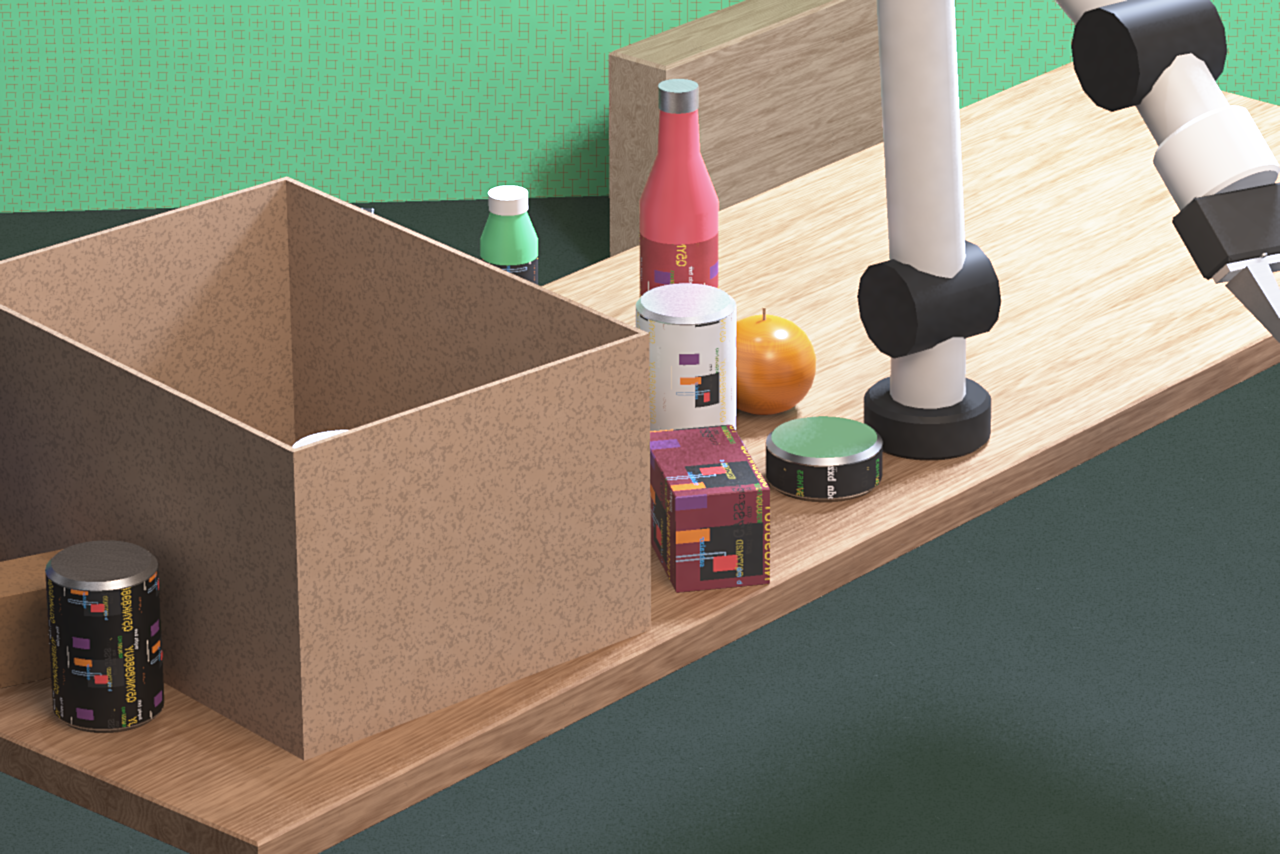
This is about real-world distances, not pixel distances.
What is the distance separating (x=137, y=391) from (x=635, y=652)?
39.0 centimetres

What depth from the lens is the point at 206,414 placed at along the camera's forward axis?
136.24 inches

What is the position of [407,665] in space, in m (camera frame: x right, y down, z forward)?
(-0.153, 0.157, 3.517)

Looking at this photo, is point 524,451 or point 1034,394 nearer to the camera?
point 524,451

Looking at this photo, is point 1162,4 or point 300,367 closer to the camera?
point 1162,4

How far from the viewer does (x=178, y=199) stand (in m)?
6.573

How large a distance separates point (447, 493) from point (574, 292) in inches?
29.81

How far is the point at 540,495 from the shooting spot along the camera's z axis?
3552 millimetres

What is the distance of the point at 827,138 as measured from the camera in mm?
6427

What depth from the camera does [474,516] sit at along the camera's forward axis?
11.539 feet

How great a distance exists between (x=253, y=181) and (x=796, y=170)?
2.253ft

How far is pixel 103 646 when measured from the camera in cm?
349.1

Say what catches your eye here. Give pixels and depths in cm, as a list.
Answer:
- box (708,509): 369.4 cm

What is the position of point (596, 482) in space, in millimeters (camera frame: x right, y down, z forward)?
(-29, 37, 3583)

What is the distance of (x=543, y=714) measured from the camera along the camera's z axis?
3565 millimetres

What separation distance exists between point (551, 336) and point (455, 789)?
5.054ft

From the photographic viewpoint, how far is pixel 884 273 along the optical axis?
389.0cm

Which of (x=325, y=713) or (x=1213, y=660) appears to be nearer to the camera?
(x=325, y=713)
